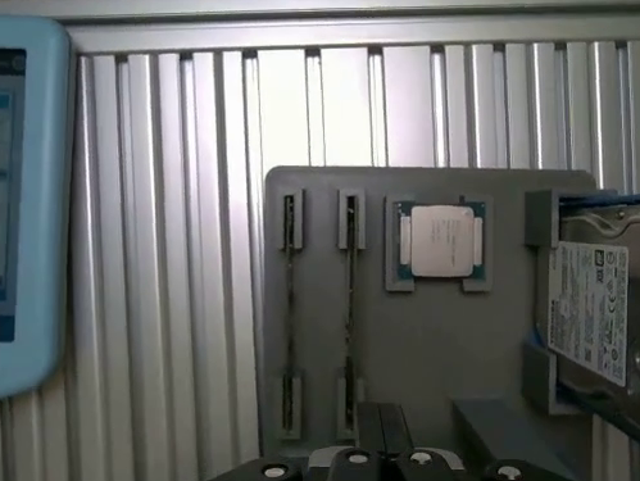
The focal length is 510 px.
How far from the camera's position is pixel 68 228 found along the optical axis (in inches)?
12.58

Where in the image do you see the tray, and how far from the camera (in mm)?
(443, 352), 312 mm

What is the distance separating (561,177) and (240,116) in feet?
0.676

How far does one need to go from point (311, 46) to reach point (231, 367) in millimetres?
210

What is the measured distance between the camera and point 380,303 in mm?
312

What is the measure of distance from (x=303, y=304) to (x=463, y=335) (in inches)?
3.99

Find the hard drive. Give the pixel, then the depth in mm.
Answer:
(629, 327), 211 mm

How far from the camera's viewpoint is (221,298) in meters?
0.322

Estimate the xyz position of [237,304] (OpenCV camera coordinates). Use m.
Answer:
(-0.052, 0.040, 0.322)

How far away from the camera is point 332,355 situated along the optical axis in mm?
312

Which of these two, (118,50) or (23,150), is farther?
(118,50)

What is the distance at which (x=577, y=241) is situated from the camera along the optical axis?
256 millimetres

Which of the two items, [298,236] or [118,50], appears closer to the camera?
[298,236]

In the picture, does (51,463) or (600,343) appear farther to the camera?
(51,463)

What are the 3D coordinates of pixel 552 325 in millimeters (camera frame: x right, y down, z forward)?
(132, 48, 283)

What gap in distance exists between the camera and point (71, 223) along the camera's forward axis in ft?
1.049

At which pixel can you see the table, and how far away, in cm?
(160, 236), 32.3 cm

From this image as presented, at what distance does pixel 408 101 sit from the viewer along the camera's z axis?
318mm

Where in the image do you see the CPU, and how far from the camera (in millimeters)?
(439, 239), 298 millimeters

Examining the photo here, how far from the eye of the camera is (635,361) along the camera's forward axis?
8.17 inches

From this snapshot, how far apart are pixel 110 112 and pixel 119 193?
5.1 centimetres
